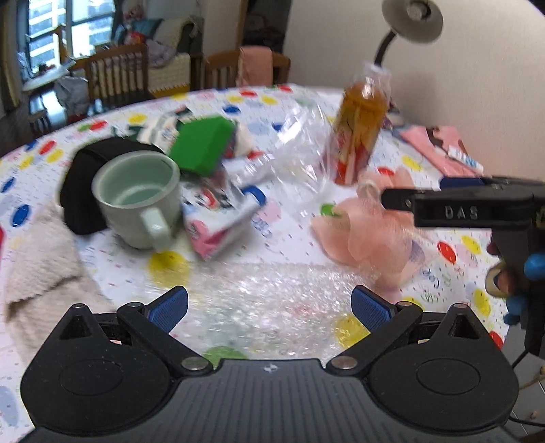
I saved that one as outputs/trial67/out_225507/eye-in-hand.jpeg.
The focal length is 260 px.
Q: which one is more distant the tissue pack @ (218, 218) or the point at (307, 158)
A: the point at (307, 158)
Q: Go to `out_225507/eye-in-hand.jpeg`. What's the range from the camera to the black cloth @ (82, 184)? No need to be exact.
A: 21 centimetres
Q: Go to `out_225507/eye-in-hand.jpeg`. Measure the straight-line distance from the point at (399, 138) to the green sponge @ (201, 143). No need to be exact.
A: 51 centimetres
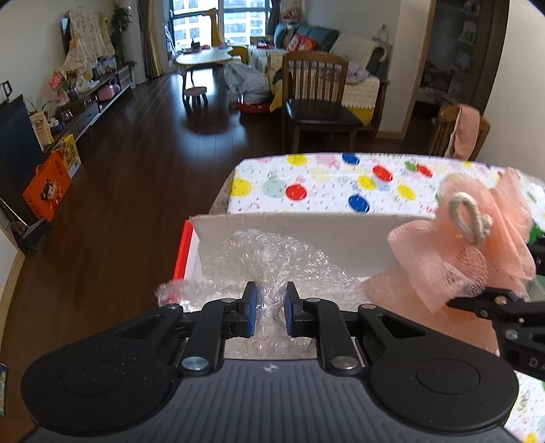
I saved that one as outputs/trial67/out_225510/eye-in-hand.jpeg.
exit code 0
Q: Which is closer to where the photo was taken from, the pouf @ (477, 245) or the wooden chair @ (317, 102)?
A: the pouf
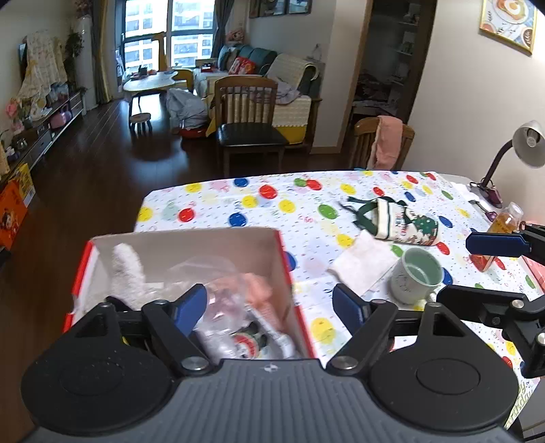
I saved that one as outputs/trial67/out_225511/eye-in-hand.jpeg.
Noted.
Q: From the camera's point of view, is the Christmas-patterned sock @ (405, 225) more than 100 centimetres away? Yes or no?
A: no
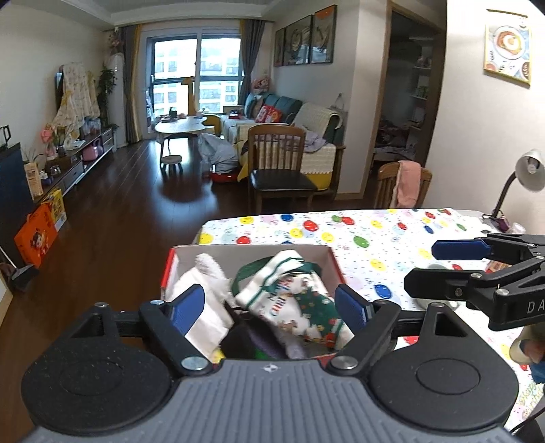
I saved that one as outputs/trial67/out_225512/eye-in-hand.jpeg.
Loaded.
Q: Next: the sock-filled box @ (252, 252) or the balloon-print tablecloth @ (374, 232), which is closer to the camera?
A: the sock-filled box
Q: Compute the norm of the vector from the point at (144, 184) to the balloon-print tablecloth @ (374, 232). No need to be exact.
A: 254 centimetres
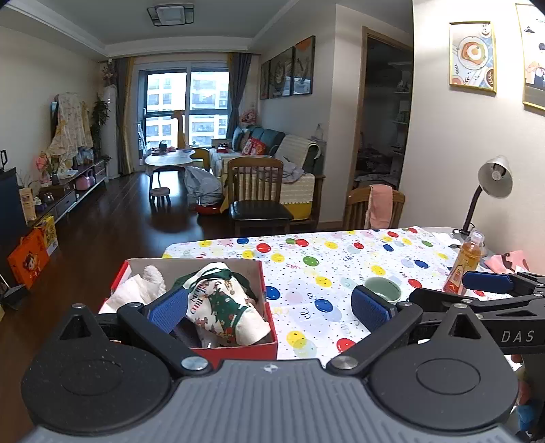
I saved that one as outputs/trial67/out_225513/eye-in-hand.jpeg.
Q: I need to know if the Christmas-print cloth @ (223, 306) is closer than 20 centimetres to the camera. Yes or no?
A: no
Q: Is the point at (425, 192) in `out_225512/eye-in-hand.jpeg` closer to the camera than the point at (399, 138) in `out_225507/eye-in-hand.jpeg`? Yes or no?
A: no
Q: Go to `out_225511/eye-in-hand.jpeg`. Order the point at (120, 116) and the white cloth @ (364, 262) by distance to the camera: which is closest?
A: the white cloth @ (364, 262)
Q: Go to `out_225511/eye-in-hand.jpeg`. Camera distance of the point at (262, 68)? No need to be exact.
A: 242 centimetres
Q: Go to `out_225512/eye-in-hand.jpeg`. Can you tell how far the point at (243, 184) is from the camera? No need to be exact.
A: 259 centimetres
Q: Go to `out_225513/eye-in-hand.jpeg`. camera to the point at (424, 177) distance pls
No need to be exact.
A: 121 centimetres
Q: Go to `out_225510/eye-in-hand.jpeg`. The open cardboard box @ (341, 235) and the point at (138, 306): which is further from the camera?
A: the point at (138, 306)
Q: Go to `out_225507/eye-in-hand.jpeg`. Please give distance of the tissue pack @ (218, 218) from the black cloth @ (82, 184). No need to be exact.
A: 15 centimetres
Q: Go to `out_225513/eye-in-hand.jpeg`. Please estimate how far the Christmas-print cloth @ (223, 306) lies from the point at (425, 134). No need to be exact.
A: 137 centimetres
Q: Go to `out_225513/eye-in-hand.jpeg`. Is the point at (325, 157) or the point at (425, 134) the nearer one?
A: the point at (425, 134)
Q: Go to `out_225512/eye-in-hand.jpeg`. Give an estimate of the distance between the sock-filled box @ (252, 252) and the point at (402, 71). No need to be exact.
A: 401 centimetres
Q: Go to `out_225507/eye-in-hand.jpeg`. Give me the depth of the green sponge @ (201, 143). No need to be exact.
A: 26 centimetres
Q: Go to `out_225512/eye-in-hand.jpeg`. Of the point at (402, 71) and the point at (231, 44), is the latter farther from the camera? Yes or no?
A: yes
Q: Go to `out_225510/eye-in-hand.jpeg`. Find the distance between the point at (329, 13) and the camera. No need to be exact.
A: 222 centimetres
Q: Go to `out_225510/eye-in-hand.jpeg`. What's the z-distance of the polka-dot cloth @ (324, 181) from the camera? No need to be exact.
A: 44 centimetres
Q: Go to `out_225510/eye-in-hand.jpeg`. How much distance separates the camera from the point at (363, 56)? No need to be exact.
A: 155 centimetres
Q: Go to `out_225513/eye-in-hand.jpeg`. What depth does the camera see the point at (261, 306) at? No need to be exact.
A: 42 centimetres
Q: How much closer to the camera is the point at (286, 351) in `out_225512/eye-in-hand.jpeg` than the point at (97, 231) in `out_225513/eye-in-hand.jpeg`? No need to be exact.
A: 190 centimetres
